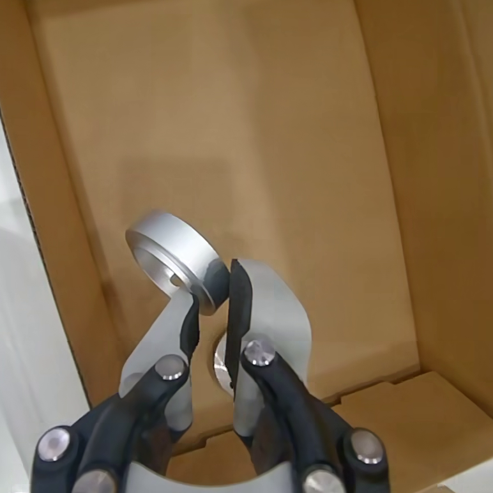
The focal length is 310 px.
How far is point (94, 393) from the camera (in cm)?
13.3
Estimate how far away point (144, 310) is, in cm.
18.4
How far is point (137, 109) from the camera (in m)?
0.174
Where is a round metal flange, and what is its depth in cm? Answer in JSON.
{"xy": [174, 256], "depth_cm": 10.9}
